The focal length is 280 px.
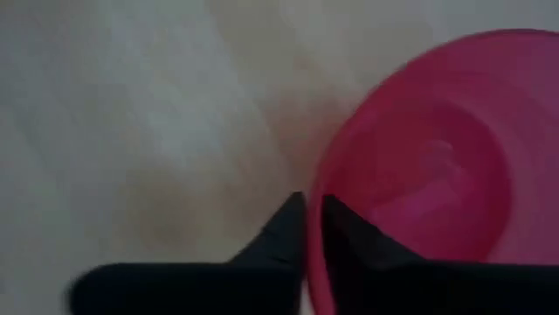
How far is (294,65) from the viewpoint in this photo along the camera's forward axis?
0.122m

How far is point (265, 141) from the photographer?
124 millimetres

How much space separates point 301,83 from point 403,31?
0.166ft

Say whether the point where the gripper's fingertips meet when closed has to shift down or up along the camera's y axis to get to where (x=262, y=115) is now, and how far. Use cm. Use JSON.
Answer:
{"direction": "up", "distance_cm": 3.7}

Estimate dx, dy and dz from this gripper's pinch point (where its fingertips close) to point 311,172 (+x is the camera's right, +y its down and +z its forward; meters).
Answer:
(0.003, -0.012, 0.018)

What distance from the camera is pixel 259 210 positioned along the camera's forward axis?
126 millimetres

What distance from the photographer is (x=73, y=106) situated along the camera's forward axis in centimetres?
11.5

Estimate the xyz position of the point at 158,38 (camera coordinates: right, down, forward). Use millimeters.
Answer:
(-50, -49, 116)

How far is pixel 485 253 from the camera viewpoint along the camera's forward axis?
129 millimetres

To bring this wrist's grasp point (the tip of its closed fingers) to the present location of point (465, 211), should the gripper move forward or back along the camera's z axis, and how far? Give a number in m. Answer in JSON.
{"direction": "forward", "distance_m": 0.022}

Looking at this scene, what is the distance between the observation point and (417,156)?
0.129 metres

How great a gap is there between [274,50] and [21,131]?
0.109 m

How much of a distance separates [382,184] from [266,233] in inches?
2.85

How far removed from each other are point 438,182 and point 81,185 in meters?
0.156

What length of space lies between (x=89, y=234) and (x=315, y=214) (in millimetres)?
97

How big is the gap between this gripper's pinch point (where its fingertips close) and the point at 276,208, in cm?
2.3

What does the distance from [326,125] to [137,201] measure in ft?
0.288

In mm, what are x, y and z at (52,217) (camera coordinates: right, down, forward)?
(-96, 25, 118)

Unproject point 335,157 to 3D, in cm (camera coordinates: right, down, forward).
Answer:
(2.4, 0.0, 12.4)

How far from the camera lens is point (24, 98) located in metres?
0.113

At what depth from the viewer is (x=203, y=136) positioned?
121 mm

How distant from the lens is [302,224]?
8.3cm
